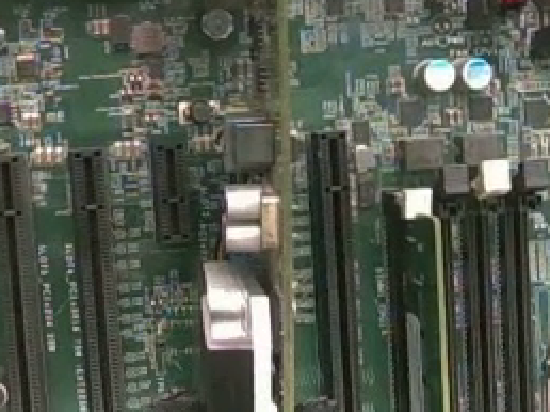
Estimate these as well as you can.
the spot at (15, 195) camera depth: 207 mm
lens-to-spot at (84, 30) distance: 210 mm
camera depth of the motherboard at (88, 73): 211 mm
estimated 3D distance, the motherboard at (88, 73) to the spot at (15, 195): 36 mm
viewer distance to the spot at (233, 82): 216 mm
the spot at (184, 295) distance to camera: 219 mm
